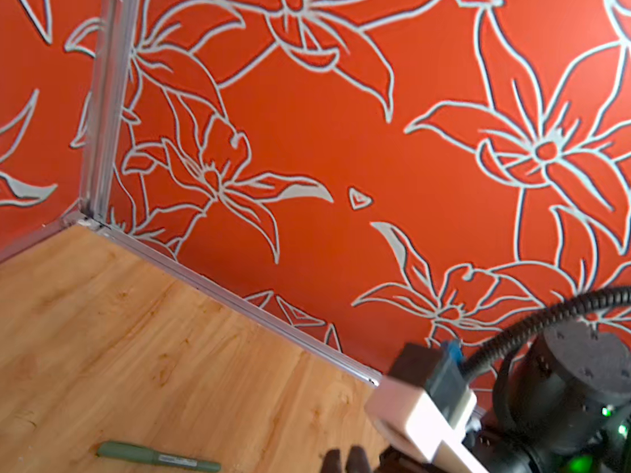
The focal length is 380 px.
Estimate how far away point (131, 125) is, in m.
0.657
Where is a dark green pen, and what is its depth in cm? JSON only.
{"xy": [113, 450], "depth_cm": 43.1}
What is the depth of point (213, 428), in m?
0.507
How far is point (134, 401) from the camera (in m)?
0.488
